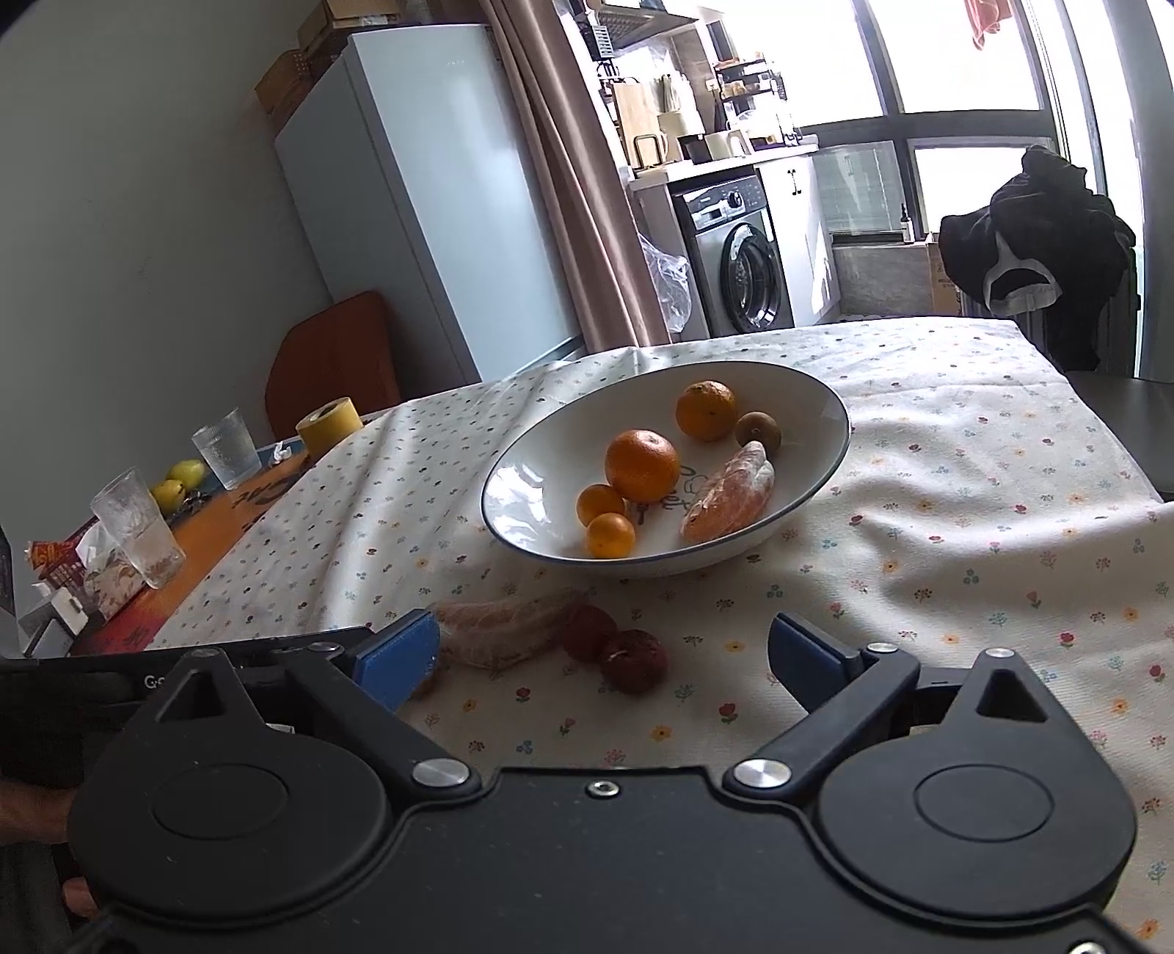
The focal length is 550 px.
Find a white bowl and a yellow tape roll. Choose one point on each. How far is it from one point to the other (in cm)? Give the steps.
White bowl: pixel (536, 481), depth ≈ 33.5 cm
Yellow tape roll: pixel (323, 428), depth ≈ 58.8 cm
Difference in the image plane ≈ 29.6 cm
Depth difference = 58.8 - 33.5 = 25.3 cm
Distance = √(difference in the image plane² + depth difference²) = √(29.6² + 25.3²) = 38.9 cm
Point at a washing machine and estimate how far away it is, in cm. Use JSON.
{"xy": [723, 220], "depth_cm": 165.2}
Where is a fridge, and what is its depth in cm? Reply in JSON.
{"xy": [405, 160], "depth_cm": 89.0}
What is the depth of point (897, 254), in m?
2.16
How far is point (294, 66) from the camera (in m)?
0.86
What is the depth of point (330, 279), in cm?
125.4
